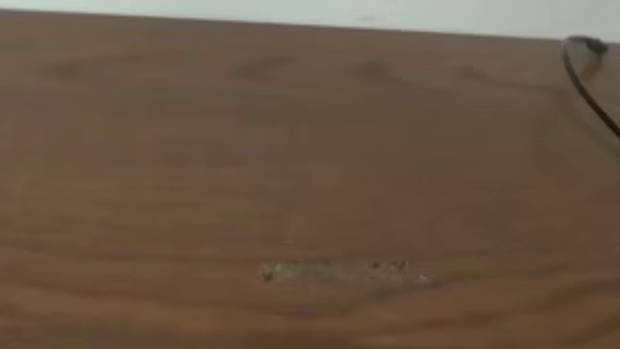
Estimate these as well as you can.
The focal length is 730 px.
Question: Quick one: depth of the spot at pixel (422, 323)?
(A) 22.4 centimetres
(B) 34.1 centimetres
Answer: (B)

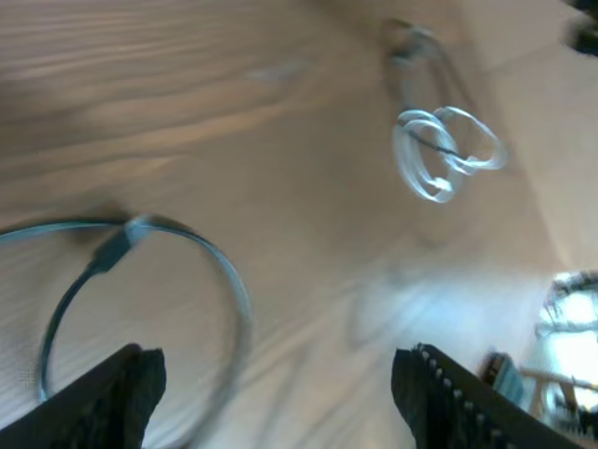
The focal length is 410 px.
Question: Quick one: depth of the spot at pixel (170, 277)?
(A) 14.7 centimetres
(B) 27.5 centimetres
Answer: (B)

